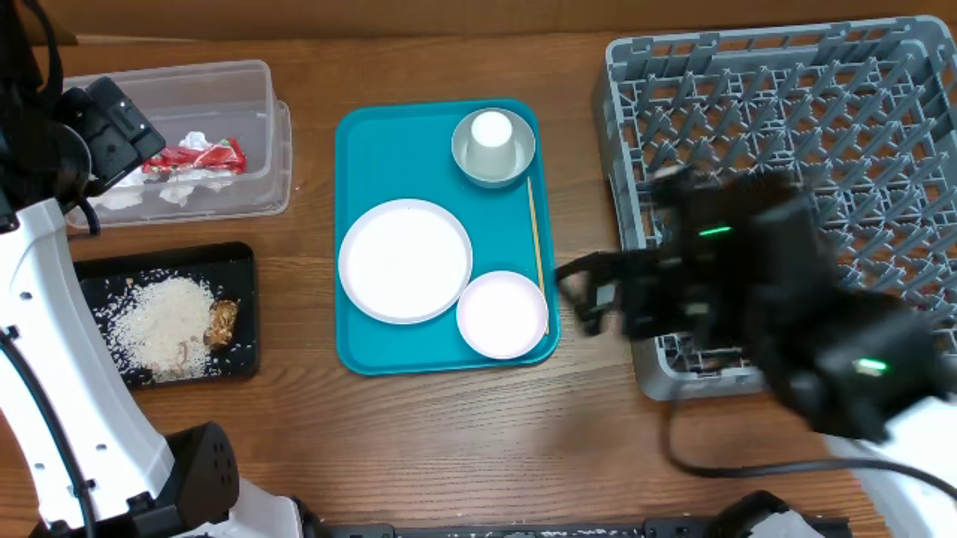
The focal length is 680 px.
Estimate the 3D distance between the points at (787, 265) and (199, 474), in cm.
39.1
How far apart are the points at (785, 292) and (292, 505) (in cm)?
50.8
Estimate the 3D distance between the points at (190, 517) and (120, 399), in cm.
8.1
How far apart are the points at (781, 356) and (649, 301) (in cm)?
13.0
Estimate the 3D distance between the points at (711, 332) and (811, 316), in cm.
7.8
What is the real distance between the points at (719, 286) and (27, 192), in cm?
43.2
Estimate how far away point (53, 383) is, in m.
0.364
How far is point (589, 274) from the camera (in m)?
0.528
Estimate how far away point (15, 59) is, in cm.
40.3
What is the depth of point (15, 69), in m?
0.402
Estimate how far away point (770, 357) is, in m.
0.417
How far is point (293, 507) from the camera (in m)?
0.685
